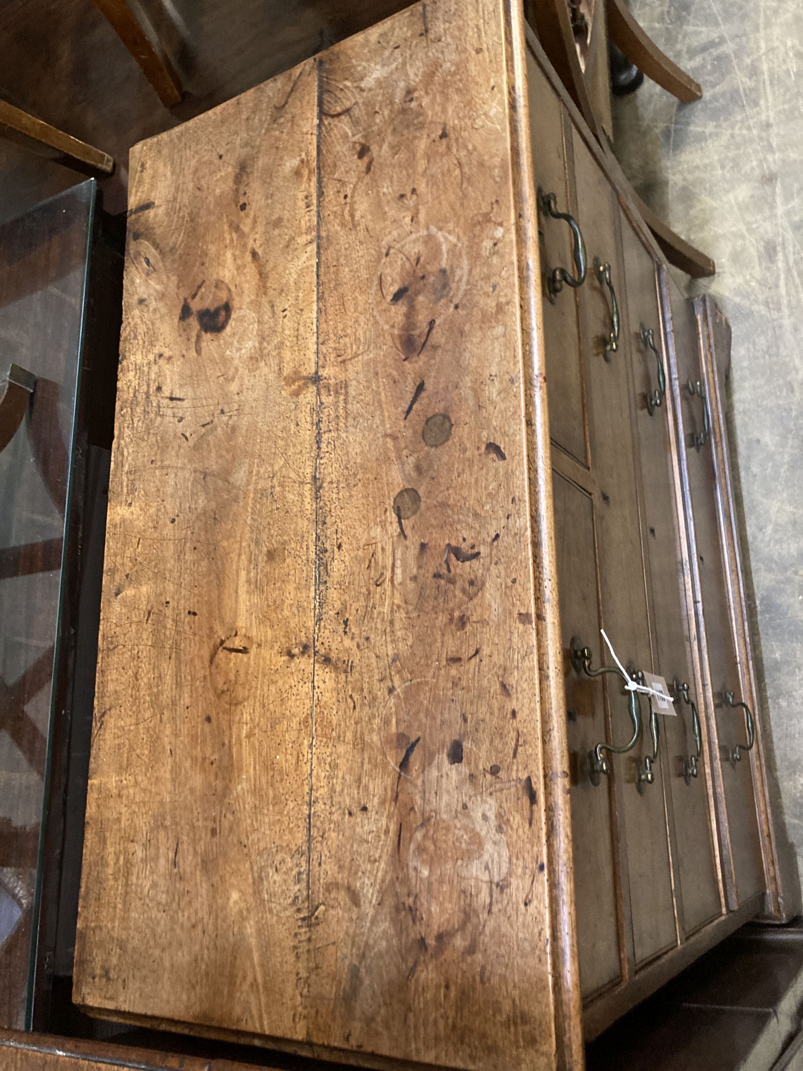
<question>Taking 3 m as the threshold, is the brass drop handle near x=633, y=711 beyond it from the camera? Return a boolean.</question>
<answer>false</answer>
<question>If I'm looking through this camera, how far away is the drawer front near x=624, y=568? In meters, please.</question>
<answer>It's roughly 1.344 m from the lens.</answer>
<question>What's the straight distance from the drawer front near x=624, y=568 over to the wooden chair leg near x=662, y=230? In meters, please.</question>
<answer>roughly 0.653 m</answer>
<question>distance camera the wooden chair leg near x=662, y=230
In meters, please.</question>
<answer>Close to 1.823 m.</answer>
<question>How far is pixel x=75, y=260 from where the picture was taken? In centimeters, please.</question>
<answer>The camera is 143.9 cm from pixel x=75, y=260.</answer>
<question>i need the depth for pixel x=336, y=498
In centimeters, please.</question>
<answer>Close to 119.2 cm.</answer>
